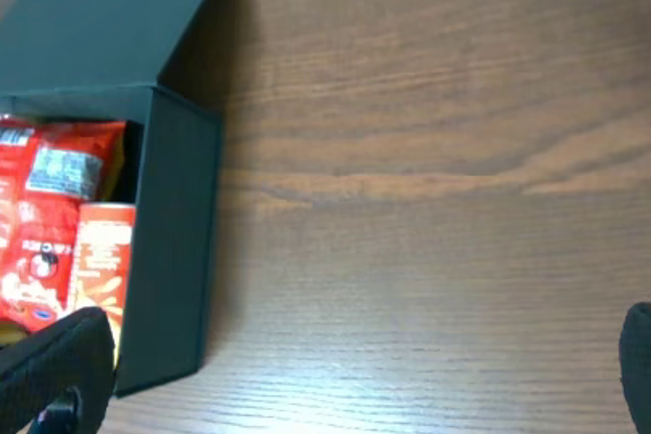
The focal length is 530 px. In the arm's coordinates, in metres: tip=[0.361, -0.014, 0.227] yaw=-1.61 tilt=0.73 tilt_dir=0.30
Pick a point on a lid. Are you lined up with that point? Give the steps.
Lid: pixel (86, 34)
Spot straight below the gripper: (474, 306)
Gap right in the picture: about -0.258 m
Gap up in the picture: about 0.185 m
Picture right, in the arm's axes = (cos(yaw), sin(yaw)) = (cos(-1.61), sin(-1.61)) = (-0.039, -0.999)
Picture up, in the arm's axes = (-sin(yaw), cos(yaw)) = (0.999, -0.039)
Move = gap right * picture right + gap up * picture up = -0.258 * (-0.039, -0.999) + 0.185 * (0.999, -0.039) = (0.195, 0.251) m
New position = tip + move = (0.361, -0.014) + (0.195, 0.251) = (0.556, 0.237) m
Length of the move = sqrt(0.195^2 + 0.251^2) = 0.318 m
Lined up (within 0.02 m)? 0.318 >= 0.02, so no
